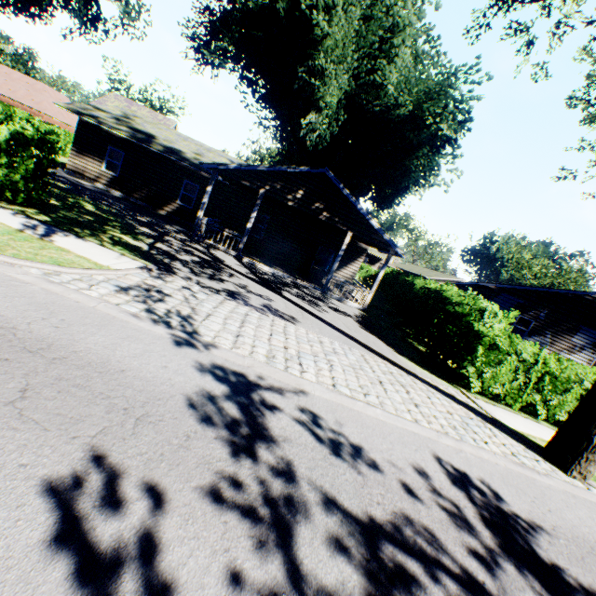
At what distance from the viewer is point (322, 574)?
2457mm

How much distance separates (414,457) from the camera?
4684 millimetres

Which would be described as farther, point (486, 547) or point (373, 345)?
point (373, 345)

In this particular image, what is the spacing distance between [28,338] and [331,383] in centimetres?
469

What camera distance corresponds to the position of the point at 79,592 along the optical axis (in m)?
1.77

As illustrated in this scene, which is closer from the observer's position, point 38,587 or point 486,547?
point 38,587

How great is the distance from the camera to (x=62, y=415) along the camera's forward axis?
2.81 m

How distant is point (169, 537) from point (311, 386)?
11.4 feet

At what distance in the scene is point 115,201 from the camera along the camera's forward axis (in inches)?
654

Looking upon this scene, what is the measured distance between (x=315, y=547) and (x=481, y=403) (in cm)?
826

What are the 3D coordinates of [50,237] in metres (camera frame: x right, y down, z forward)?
(-5.66, -1.37, 6.82)

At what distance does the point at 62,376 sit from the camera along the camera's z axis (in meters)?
3.26

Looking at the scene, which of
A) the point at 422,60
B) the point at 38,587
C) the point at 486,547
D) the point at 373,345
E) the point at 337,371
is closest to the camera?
the point at 38,587

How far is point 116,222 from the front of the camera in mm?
11781

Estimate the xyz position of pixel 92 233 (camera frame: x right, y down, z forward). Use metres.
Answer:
(-6.16, -1.94, 8.95)

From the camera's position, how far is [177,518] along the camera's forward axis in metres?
2.39

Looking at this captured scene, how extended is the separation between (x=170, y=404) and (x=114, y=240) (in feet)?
24.9

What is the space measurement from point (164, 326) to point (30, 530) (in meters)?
3.55

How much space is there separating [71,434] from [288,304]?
8438mm

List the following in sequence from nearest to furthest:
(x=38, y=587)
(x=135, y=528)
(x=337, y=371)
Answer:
(x=38, y=587) → (x=135, y=528) → (x=337, y=371)

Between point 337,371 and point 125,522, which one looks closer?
point 125,522

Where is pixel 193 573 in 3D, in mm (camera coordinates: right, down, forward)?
(-736, 1933, 2094)

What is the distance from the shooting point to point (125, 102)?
49375 millimetres
